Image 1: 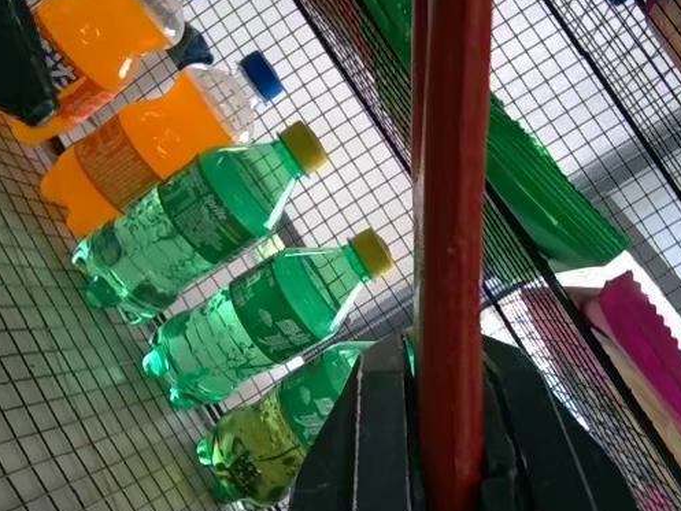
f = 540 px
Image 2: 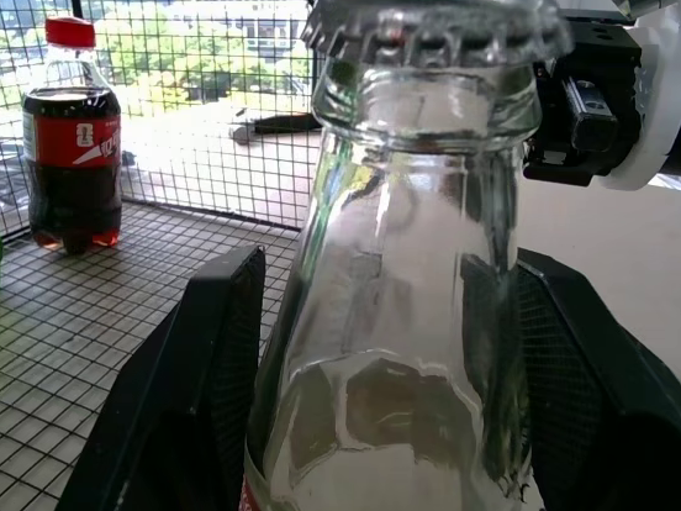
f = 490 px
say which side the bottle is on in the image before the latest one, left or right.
Left.
